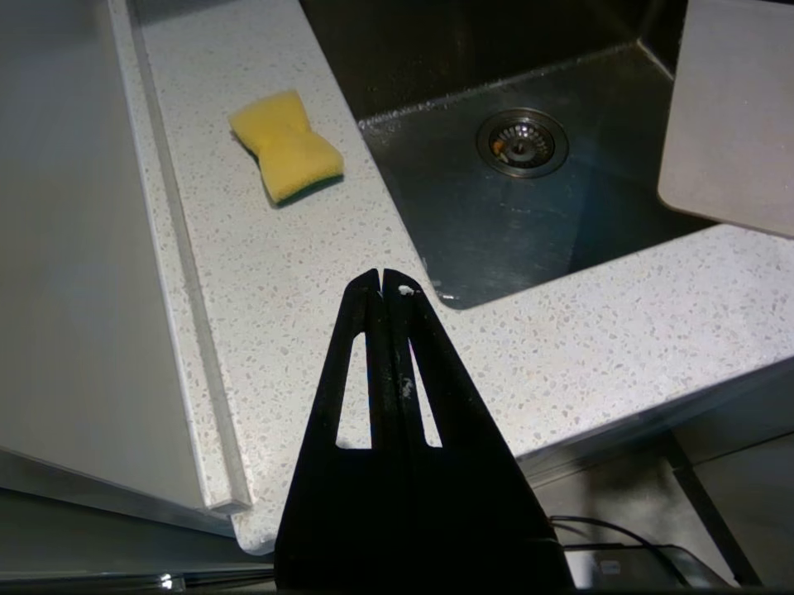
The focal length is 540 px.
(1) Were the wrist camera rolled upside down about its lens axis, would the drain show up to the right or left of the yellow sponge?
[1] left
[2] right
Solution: 1
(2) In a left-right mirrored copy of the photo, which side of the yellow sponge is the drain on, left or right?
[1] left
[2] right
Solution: 1
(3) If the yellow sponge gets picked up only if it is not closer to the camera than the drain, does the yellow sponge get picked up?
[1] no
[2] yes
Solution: 1
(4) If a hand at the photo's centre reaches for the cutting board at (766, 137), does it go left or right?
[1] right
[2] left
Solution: 1
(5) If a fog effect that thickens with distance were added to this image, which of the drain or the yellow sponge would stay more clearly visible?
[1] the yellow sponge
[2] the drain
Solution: 1
